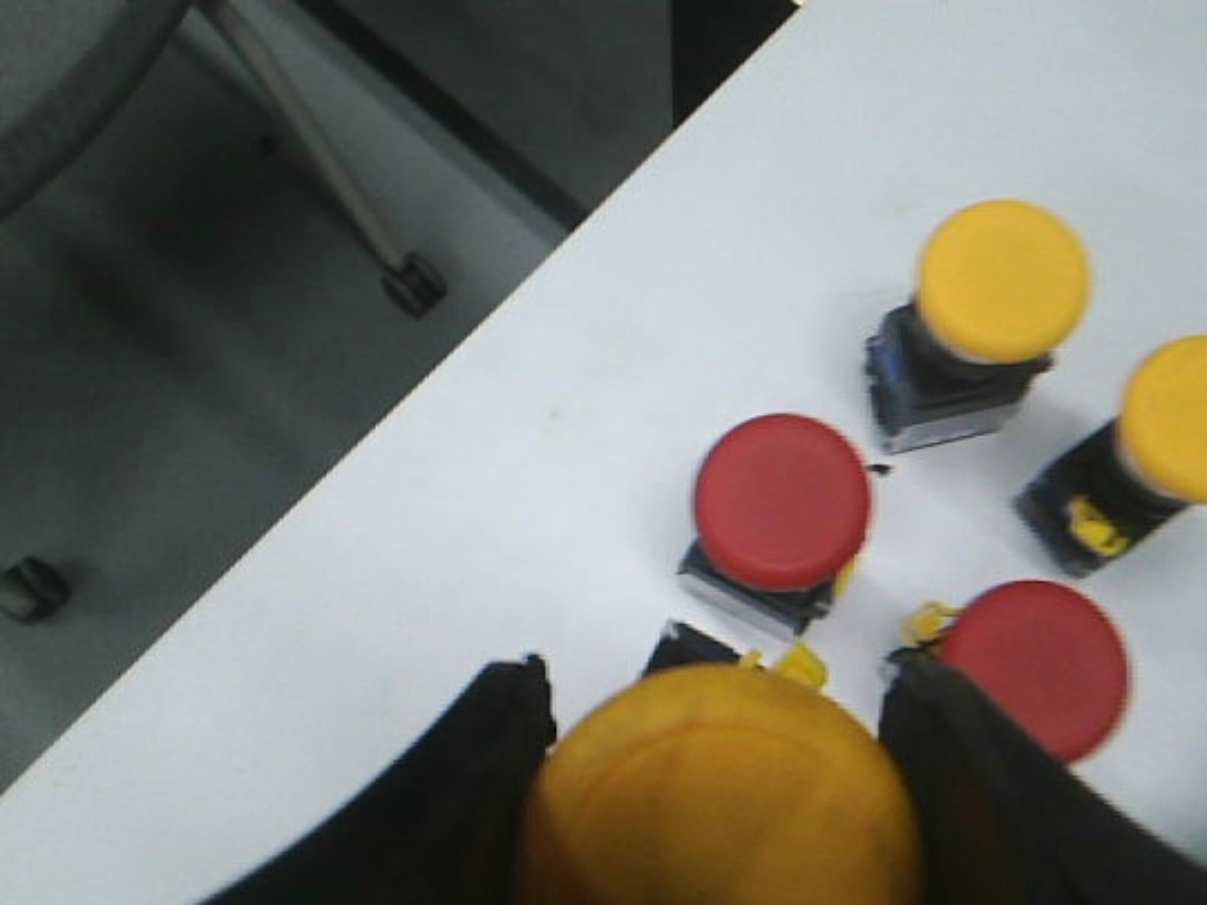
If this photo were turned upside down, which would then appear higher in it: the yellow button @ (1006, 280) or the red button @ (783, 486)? The red button
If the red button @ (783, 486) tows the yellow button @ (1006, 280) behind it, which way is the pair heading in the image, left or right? Left
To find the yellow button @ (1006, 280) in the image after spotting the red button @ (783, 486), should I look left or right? Right
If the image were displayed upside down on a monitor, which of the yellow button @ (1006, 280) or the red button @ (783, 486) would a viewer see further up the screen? The red button
